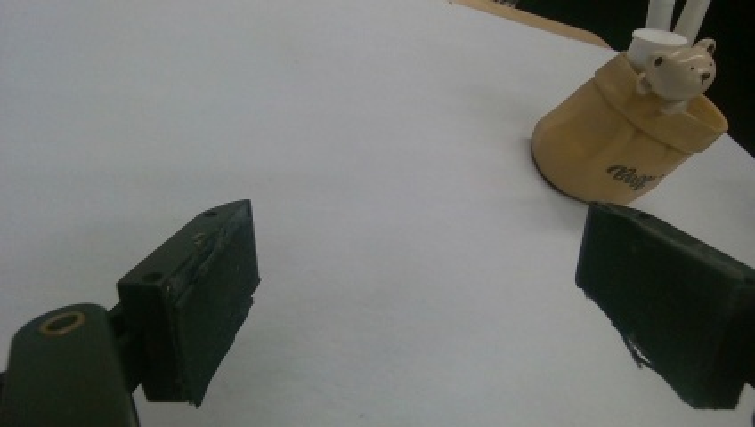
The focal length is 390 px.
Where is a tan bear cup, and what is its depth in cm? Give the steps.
Location: (620, 134)
Edge pixels: (599, 70), (672, 169)
Apparent size = sqrt((672 - 599)**2 + (169 - 70)**2) = 123 px
Actual size ~ 7.4 cm
Distance = focal length * actual size / apparent size = 390 * 7.4 / 123 = 23.5 cm
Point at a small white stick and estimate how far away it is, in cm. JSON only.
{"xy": [684, 24], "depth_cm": 22.0}
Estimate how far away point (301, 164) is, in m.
0.180
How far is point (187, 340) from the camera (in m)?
0.065
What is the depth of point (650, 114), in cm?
20.7
